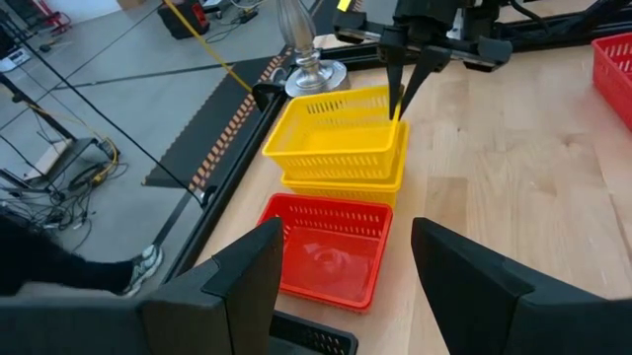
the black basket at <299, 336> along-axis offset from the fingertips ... 14.1 centimeters.
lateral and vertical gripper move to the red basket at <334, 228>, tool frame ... Right: 0.8 centimeters; down: 13.6 centimeters.
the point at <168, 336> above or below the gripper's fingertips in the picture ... Below.
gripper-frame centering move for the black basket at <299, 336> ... Left: 2.9 centimeters; down: 19.1 centimeters.
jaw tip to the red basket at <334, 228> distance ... 29.0 centimeters.
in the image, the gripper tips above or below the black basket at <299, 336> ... Above.
